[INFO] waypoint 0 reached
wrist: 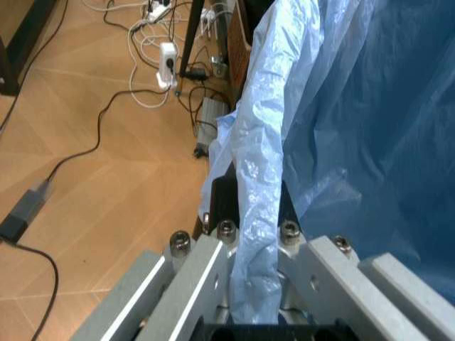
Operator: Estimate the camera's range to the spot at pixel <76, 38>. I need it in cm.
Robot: 122.7
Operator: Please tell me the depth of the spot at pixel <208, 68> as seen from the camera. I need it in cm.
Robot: 140.7
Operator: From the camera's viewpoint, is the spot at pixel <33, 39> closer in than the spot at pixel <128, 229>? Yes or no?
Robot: no
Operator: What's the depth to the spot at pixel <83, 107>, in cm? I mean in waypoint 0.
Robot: 102.9
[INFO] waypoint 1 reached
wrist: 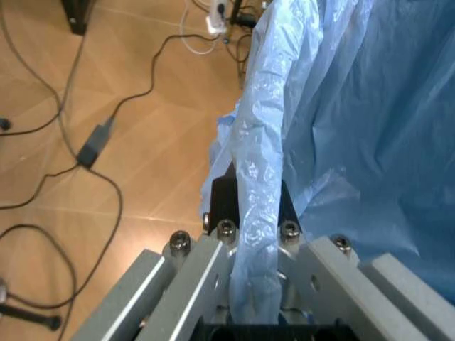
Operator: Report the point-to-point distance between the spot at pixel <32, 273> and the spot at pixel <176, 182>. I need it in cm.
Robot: 51.0
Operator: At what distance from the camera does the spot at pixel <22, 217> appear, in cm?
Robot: 77.1
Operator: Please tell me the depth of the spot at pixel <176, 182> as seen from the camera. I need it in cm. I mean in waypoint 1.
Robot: 92.6
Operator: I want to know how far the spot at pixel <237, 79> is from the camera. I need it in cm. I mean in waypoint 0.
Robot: 114.1
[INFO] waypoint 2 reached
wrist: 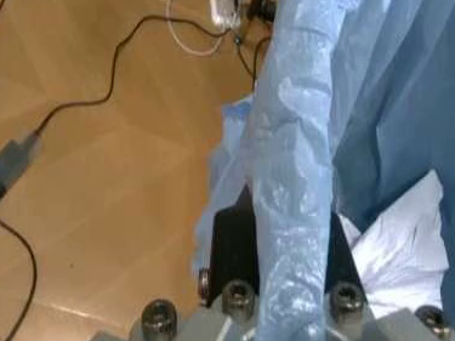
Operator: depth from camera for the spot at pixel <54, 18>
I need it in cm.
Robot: 115.2
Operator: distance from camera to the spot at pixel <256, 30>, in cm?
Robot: 136.4
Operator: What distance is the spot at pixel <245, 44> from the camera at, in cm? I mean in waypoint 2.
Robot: 132.9
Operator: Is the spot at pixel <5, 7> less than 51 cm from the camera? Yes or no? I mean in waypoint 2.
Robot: no
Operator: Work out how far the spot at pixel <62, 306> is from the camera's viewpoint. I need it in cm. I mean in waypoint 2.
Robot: 86.7
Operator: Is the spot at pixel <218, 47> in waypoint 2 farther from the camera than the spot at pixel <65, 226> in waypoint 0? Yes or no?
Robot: yes
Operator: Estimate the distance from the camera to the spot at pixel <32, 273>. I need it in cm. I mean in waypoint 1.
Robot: 72.7
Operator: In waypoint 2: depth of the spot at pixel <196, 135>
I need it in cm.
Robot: 113.9
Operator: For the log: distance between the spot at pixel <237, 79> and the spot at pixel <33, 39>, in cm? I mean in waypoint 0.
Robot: 98.0
